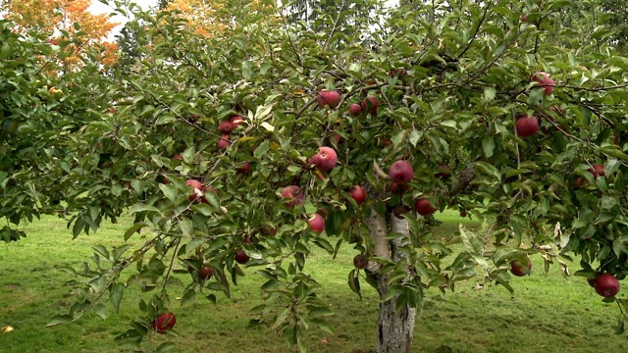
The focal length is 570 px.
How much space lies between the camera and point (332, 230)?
112 inches

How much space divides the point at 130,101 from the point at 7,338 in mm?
4099

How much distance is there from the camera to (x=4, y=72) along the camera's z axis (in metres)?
3.82

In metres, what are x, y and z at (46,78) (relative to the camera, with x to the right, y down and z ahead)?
(-2.17, -0.79, 4.58)

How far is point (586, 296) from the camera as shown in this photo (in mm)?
8828

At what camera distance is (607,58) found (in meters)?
2.75

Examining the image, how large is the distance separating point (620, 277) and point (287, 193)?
72.1 inches

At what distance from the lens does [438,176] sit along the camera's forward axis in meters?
3.04

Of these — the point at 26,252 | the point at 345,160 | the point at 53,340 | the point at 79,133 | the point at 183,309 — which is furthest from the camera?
the point at 26,252

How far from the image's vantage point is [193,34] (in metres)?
5.06

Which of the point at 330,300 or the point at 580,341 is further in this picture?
the point at 330,300

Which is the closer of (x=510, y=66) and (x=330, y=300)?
(x=510, y=66)

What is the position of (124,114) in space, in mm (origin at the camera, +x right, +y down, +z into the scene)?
(-990, -325, 2947)

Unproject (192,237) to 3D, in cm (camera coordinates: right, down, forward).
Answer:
(-43, 22, 202)

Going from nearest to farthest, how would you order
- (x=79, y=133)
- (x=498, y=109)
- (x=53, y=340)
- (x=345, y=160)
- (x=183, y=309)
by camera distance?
(x=498, y=109), (x=345, y=160), (x=79, y=133), (x=53, y=340), (x=183, y=309)

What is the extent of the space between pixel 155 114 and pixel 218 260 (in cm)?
86

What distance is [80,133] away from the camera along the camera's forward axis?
11.3 feet

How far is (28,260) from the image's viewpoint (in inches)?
376

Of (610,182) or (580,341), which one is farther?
(580,341)

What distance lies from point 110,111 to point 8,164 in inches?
31.4

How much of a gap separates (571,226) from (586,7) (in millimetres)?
15100

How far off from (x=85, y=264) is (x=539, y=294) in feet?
26.4

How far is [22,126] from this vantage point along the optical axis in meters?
3.57
